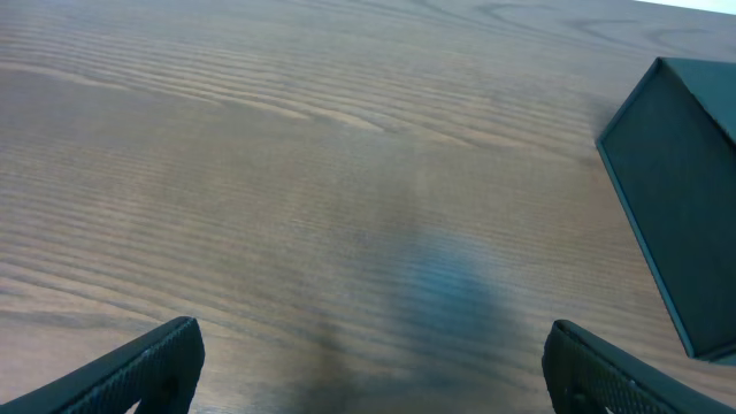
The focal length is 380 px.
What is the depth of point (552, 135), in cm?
32.2
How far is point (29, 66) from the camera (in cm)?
32.9
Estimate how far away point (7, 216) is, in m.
0.237
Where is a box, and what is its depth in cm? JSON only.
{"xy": [665, 142], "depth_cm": 24.4}
